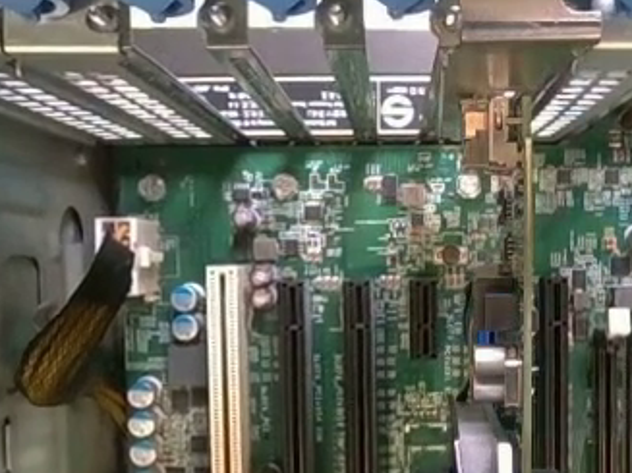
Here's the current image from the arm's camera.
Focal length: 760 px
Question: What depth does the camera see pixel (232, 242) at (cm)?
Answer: approximately 24.9 cm

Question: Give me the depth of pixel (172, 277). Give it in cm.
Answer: approximately 25.0 cm

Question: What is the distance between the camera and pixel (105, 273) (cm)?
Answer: approximately 19.3 cm

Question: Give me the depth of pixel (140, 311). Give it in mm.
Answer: approximately 250 mm

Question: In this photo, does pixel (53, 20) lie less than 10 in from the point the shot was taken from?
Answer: yep

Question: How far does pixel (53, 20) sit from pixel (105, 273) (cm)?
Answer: approximately 7.1 cm

